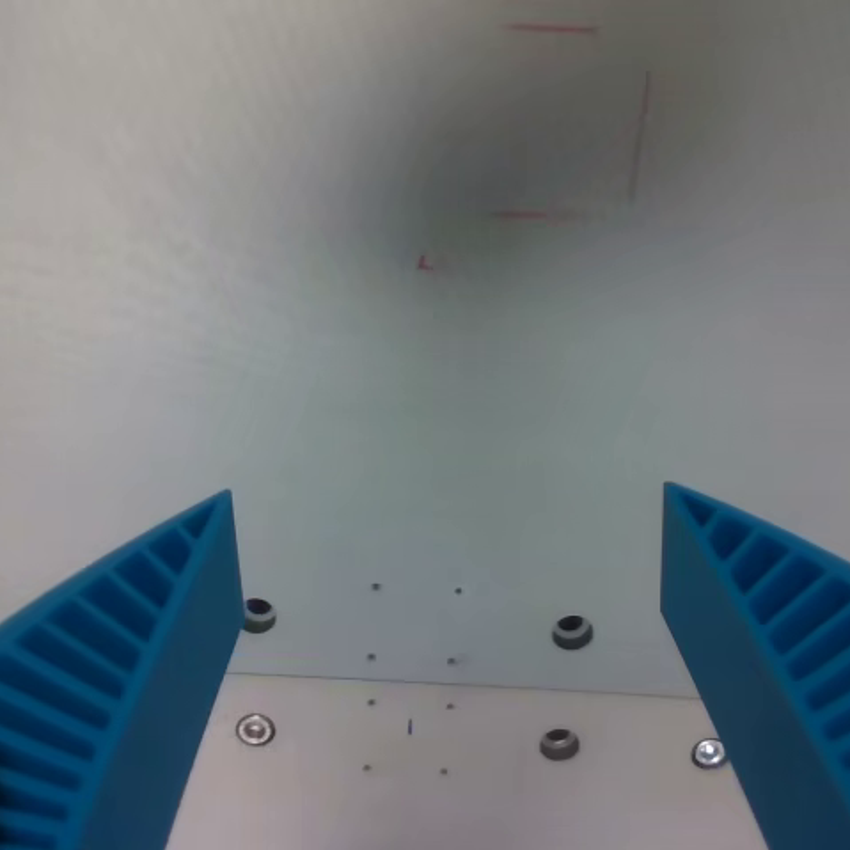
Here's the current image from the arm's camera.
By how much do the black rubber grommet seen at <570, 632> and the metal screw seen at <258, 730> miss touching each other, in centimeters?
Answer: 14 centimetres
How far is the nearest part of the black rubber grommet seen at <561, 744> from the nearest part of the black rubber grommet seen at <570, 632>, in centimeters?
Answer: 4 centimetres
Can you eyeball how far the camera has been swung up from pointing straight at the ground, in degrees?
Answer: 22 deg
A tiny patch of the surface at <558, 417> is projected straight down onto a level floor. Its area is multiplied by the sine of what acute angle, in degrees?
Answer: 90 deg
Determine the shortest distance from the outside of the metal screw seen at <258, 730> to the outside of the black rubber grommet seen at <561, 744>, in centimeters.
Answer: 13 centimetres
